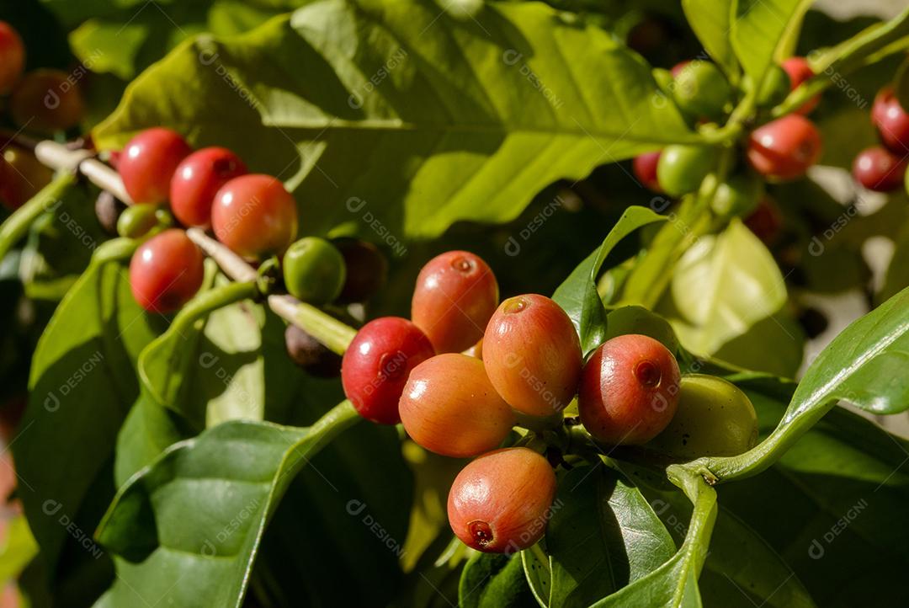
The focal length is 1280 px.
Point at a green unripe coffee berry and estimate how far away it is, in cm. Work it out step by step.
Location: (708, 421)
Edge pixels: (647, 445), (751, 404)
Span in the image = √((751 − 647)² + (445 − 404)²) = 112 px
True span ≈ 1.4 cm
Depth = focal length × true span / span in the image = 1280 × 1.4 / 112 = 16.0 cm
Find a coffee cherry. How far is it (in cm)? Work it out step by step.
Location: (533, 354)
Edge pixels: (518, 296), (547, 415)
Span in the image = √((547 − 518)² + (415 − 296)²) = 122 px
True span ≈ 1.5 cm
Depth = focal length × true span / span in the image = 1280 × 1.5 / 122 = 15.7 cm
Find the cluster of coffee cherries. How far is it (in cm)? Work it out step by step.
Location: (523, 386)
Edge pixels: (344, 360), (756, 436)
Span in the image = √((756 − 344)² + (436 − 360)²) = 419 px
True span ≈ 5.1 cm
Depth = focal length × true span / span in the image = 1280 × 5.1 / 419 = 15.6 cm
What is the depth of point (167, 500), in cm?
19.6
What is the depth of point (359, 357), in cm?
17.2
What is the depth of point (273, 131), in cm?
23.1
